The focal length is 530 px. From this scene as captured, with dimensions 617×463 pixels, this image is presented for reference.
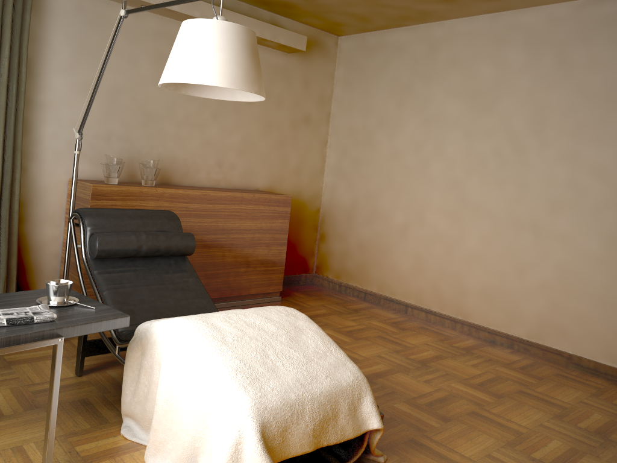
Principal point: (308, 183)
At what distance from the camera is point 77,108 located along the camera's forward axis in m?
3.66

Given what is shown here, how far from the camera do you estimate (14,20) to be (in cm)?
309

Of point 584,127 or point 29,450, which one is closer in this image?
point 29,450

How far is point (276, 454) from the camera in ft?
5.60

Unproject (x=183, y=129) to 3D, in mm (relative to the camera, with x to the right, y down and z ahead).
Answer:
(-992, -426, 4223)

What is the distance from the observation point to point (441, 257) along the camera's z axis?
4301 mm

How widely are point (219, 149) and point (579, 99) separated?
8.99 ft

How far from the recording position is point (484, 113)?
161 inches

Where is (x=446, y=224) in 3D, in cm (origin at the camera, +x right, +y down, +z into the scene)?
(111, 33, 428)

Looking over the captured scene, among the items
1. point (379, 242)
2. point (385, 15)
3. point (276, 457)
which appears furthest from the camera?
point (379, 242)

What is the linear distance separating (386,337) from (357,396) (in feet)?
6.16

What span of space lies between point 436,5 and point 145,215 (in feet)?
8.68

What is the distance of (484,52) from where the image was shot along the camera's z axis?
413cm

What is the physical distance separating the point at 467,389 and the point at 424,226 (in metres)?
1.66

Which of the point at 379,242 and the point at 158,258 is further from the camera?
the point at 379,242

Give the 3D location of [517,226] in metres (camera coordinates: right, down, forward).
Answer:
(1.52, 0.31, 3.85)

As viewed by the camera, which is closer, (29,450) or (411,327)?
(29,450)

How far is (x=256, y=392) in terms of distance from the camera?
1.75 m

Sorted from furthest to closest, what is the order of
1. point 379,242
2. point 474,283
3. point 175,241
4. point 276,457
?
1. point 379,242
2. point 474,283
3. point 175,241
4. point 276,457

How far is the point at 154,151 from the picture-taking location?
4072 millimetres

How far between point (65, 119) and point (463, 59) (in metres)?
3.01

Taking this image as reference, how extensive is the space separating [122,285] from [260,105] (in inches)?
96.3

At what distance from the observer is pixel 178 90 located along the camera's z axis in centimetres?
238
